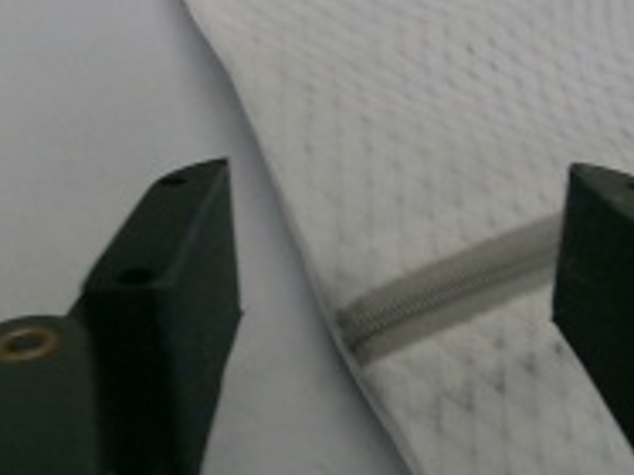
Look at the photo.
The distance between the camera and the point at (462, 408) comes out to one hundred thirty-five millimetres.
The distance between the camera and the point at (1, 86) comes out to one hundred sixty-one millimetres.
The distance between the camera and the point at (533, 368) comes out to one hundred thirty-five millimetres.
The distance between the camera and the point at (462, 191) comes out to one hundred fifty-seven millimetres.
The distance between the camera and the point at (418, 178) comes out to one hundred fifty-nine millimetres.
